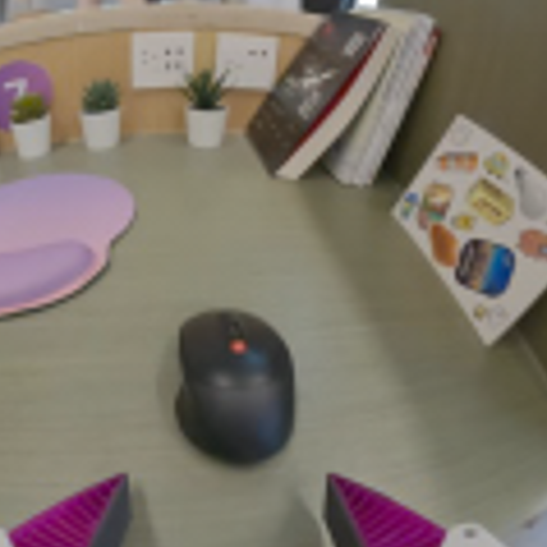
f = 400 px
Between the surface at <204, 218> and the surface at <163, 347>, which is further from where the shot was taken? The surface at <204, 218>
how far away is the surface at <126, 461> from the camera in this shot 192 mm
How far away from the viewer does the surface at <415, 475> sit? 211 mm
Please report the distance between the lens and the surface at <489, 112>. 354 mm
How far away does the surface at <6, 20> sit from the point where this was shot? 610 mm
I want to know how far the surface at <296, 43> is from the camera. 539 mm
In the actual world, the surface at <415, 475> is how far from the surface at <126, 461>? 171 mm
